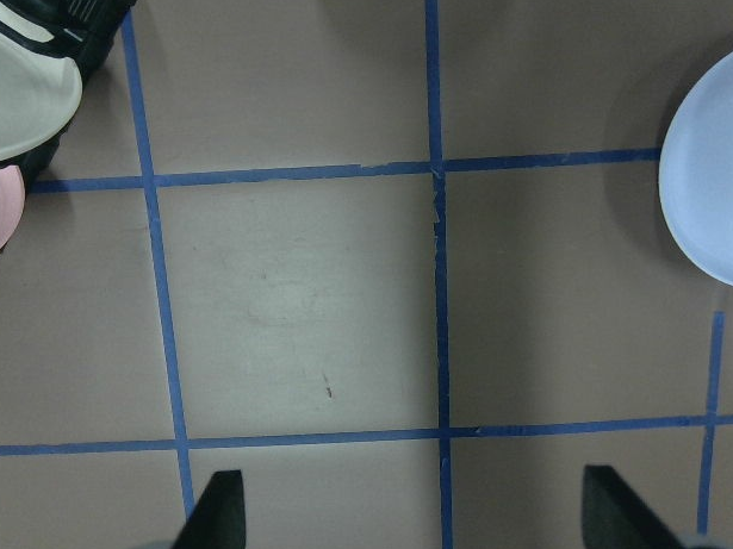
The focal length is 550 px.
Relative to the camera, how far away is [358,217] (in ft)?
1.534

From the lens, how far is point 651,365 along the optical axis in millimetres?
492

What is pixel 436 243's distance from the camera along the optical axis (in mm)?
471

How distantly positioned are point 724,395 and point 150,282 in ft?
1.711

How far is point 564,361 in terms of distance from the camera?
49.1cm

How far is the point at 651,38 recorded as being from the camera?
0.438 m

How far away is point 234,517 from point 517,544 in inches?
18.74

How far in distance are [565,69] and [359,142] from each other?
0.571ft

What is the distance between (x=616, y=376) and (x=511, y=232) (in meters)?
0.164

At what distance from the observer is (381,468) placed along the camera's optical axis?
513 mm

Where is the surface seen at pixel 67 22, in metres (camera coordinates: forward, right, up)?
(0.422, -0.228, 0.193)

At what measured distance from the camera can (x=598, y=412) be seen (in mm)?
501

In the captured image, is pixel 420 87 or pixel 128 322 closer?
pixel 420 87

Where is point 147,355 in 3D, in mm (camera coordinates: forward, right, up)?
(493, -196, -72)

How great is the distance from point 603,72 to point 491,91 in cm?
9.0

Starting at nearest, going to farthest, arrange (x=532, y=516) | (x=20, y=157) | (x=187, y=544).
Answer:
(x=187, y=544)
(x=20, y=157)
(x=532, y=516)

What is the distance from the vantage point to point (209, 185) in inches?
18.24

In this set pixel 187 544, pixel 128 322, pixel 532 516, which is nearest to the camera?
pixel 187 544

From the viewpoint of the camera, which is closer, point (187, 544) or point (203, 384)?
point (187, 544)

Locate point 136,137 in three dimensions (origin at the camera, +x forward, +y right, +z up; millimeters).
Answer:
(456, -189, 113)

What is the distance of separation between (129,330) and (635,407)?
0.460 meters

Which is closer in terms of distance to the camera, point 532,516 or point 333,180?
point 333,180

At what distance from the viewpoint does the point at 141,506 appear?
0.523 metres
